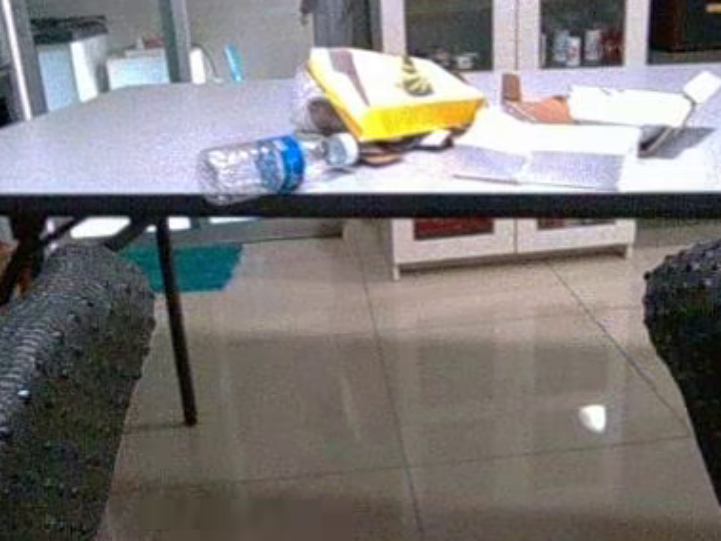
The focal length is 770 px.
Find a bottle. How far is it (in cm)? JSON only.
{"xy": [269, 166], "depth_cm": 63.1}
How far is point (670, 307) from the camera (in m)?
0.093
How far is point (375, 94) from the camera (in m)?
0.724
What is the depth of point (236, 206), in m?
0.671
